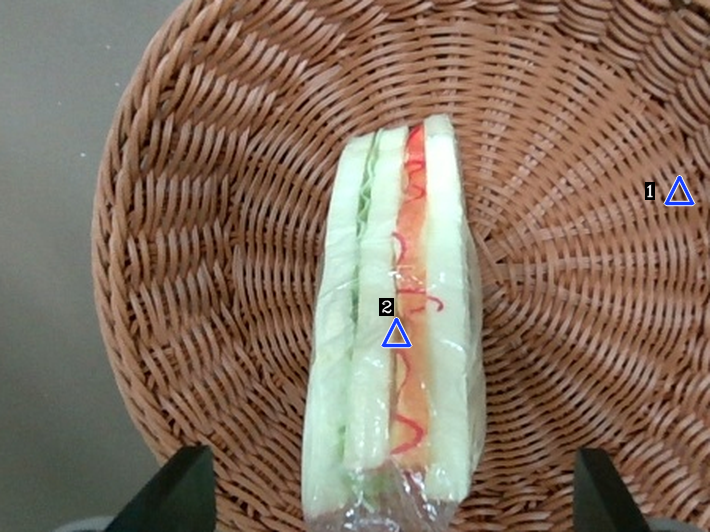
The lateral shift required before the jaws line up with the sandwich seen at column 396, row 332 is 0.1 inches to the left.
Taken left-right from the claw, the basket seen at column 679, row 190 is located 4.4 inches to the right.
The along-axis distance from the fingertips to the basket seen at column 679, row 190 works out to 4.2 inches.
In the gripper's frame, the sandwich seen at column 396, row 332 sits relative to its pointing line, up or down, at 1.0 inches up.
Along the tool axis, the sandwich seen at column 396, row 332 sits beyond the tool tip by 1.2 inches.
